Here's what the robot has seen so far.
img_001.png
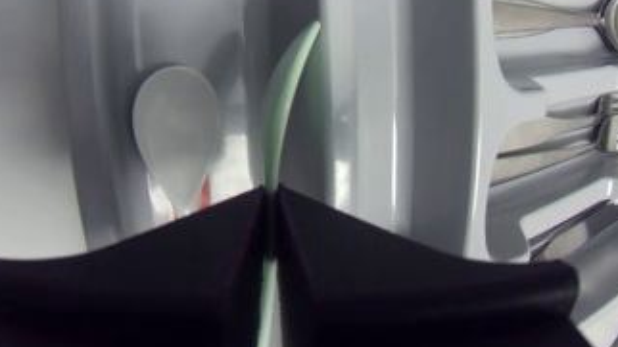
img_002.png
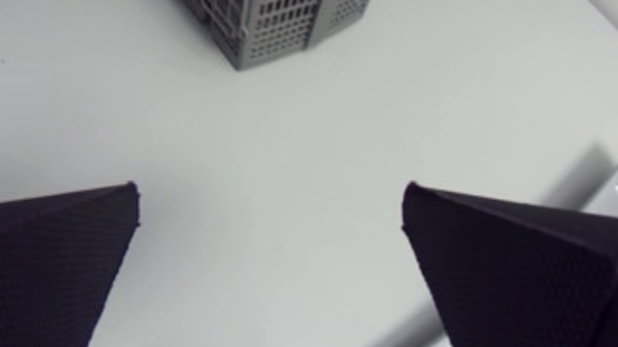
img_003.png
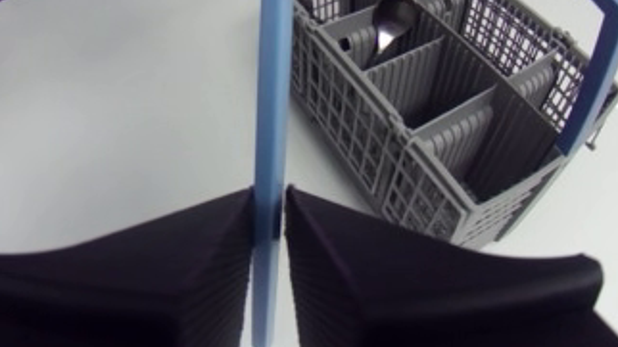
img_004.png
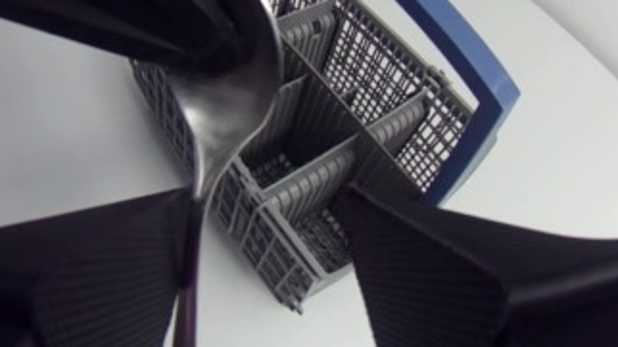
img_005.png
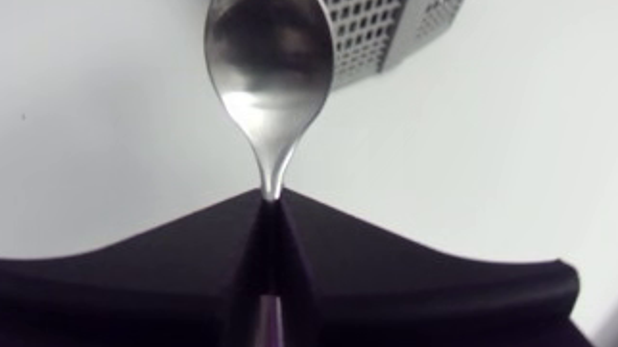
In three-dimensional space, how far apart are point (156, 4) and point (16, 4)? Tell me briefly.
Close to 139mm.

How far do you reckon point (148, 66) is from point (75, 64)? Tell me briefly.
About 60mm.

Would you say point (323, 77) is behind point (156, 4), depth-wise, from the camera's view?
No.

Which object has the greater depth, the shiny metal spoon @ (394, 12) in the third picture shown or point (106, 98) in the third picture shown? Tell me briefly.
Point (106, 98) in the third picture shown.

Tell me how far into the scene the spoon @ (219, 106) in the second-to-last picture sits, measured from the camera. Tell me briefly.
Roughly 120mm from the viewpoint.

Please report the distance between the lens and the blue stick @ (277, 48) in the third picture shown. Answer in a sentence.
The blue stick @ (277, 48) in the third picture shown sits about 87mm away.

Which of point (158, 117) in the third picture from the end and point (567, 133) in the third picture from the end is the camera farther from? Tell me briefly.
Point (158, 117) in the third picture from the end.

